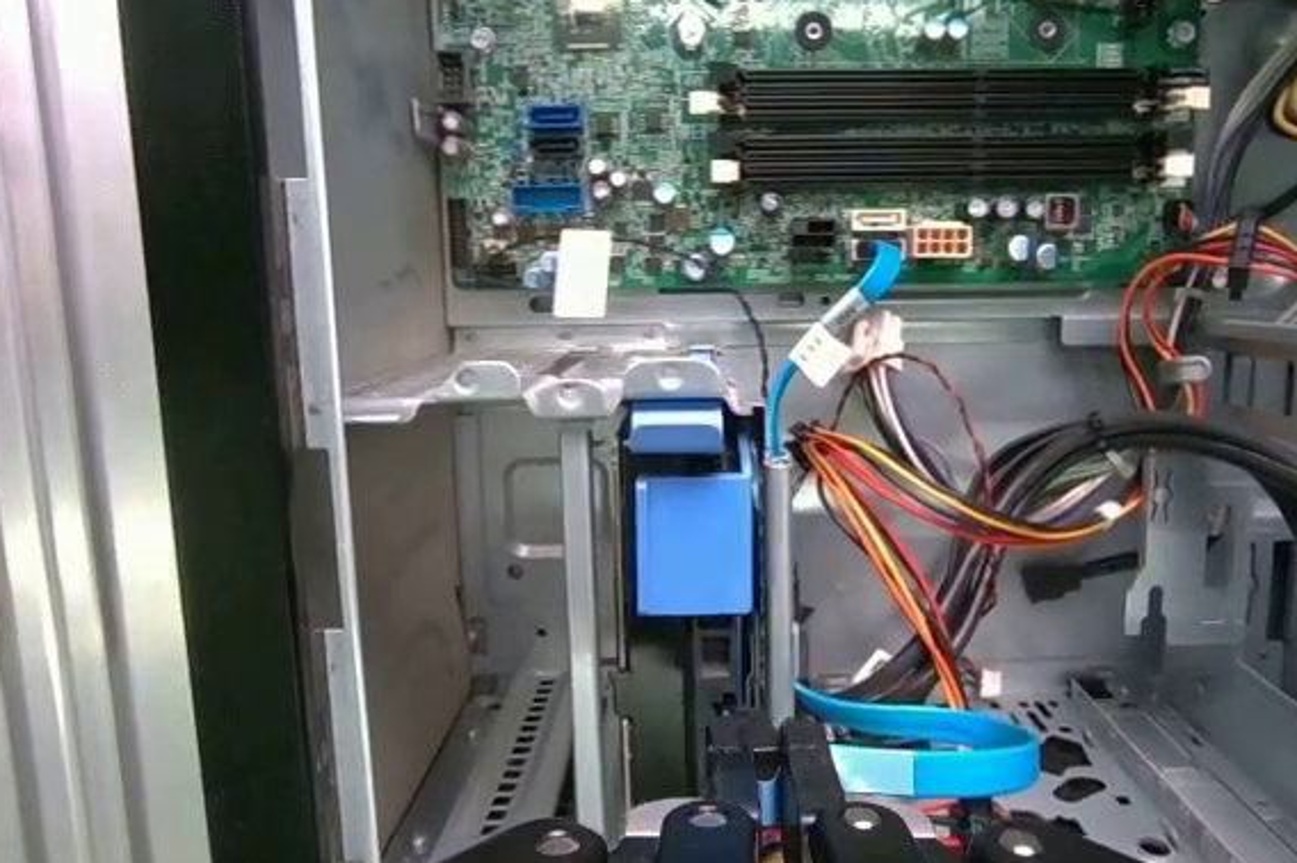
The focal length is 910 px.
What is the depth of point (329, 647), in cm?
15.8
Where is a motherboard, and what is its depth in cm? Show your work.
Pixel: (759, 65)
Opposite edges: (439, 69), (1195, 69)
Size in pixels = 1195 − 439 = 756 px
Physical size ≈ 23.8 cm
Depth = focal length × physical size / size in pixels = 910 × 23.8 / 756 = 28.6 cm
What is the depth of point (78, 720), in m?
0.337
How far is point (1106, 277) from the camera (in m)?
0.303
